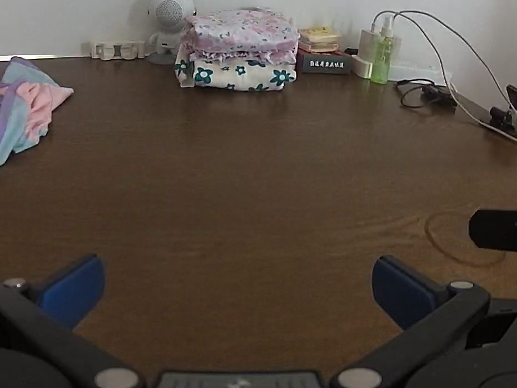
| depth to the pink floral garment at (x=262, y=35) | 22.7in |
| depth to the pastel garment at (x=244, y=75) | 22.6in |
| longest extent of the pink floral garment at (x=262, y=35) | 6.5in |
